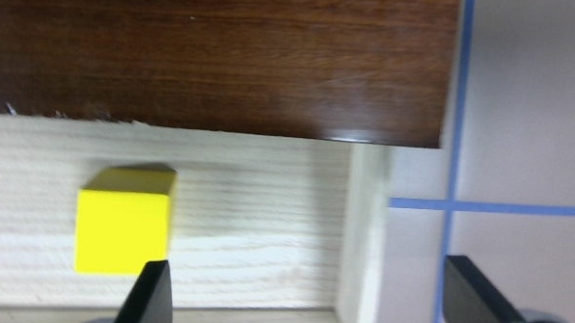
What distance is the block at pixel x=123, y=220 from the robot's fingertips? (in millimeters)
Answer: 139 millimeters.
